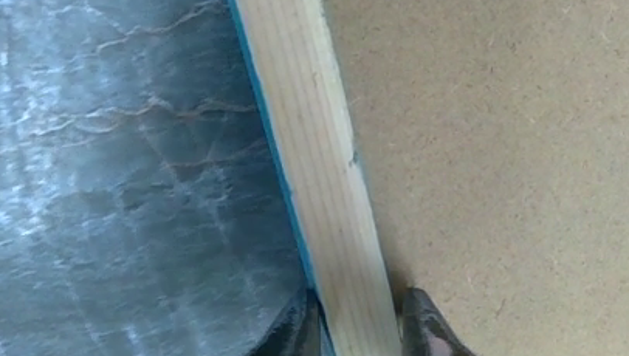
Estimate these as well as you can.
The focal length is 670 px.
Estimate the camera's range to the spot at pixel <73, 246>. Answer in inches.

5.6

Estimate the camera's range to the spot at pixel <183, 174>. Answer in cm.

14.1

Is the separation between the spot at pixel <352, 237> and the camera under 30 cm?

Yes.

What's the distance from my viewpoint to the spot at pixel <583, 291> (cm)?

16.3

